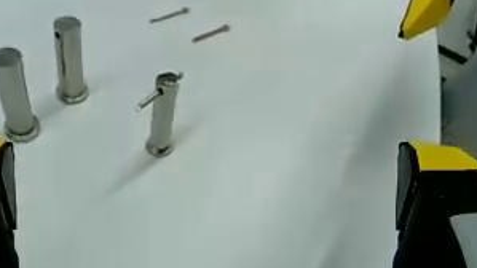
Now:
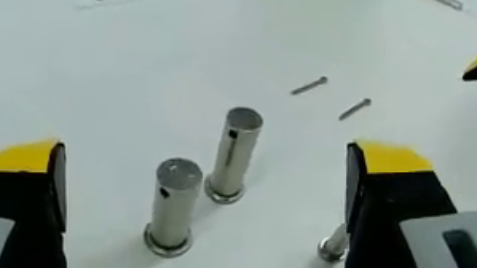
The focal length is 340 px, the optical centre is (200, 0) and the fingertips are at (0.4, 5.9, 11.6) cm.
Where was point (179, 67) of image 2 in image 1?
[61, 5]
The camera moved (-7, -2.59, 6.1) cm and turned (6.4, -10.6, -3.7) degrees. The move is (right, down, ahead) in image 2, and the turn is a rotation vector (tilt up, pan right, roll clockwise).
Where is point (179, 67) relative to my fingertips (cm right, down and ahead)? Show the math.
Same point in image 1: (61, 5)
Lens distortion: too large to triangulate
Estimated depth ≈ 31.9 cm
Right of the camera = (x - centre x) × depth / focal length = (179 - 200) × 31.9 / 340 = -2.0 cm
Down from the camera = (y - centre y) × depth / focal length = (67 - 0) × 31.9 / 340 = 6.3 cm
From the fingertips = (right, down, depth) - fingertips = (-2.0, 6.3, 31.9) - (0.4, 5.9, 11.6) = (-2.4, 0.4, 20.3) cm
Between the fingers? no
